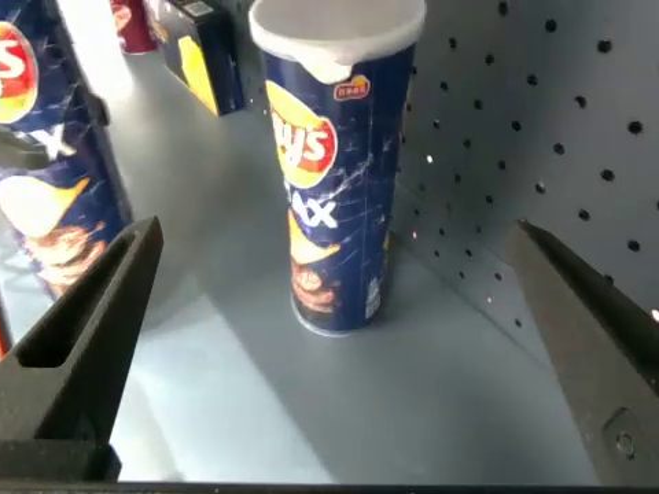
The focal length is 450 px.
Which of these two is further from the camera: the point at (652, 439), the point at (116, 221)?
Answer:
The point at (116, 221)
Is the point at (580, 389) nearer the camera than the point at (299, 290) is? (Y/N)
Answer:
Y
Which is the more faraway one, the point at (76, 122) or the point at (61, 397)?
Answer:
The point at (76, 122)
